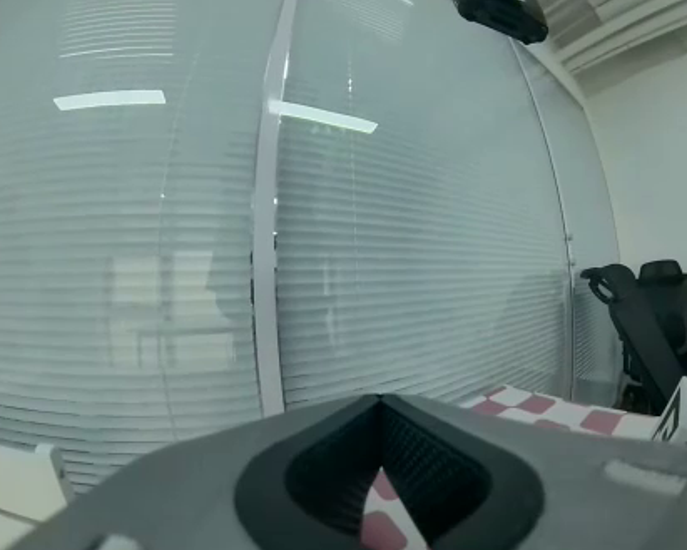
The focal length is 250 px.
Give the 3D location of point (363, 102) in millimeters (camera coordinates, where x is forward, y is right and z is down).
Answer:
(466, 35, -363)

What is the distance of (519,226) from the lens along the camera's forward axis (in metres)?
0.623

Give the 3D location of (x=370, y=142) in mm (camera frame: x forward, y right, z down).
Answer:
(464, 49, -264)

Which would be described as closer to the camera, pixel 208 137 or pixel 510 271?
pixel 208 137

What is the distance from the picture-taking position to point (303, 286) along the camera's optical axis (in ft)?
1.321

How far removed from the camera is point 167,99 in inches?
13.03

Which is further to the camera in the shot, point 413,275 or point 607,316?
point 607,316

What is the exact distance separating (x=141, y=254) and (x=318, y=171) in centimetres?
30.8

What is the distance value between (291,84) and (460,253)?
19.65 inches

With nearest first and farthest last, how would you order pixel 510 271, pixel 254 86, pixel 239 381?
1. pixel 239 381
2. pixel 254 86
3. pixel 510 271

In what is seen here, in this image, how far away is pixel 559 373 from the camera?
2.233 ft

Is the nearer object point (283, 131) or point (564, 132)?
point (283, 131)

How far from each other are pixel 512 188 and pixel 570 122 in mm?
1040

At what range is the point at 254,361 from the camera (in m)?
0.364

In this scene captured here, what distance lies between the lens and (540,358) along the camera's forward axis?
635mm

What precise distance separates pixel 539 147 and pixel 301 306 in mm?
1028

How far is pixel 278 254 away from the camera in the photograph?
1.284ft

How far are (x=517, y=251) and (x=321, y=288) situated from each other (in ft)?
1.861

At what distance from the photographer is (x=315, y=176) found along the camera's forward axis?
42.1 centimetres

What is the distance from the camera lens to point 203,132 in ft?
1.159

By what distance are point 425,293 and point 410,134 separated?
354mm

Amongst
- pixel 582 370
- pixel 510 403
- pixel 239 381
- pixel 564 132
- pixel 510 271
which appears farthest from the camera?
pixel 564 132

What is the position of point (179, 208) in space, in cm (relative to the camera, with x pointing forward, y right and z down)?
(33.9, -24.4, -9.6)
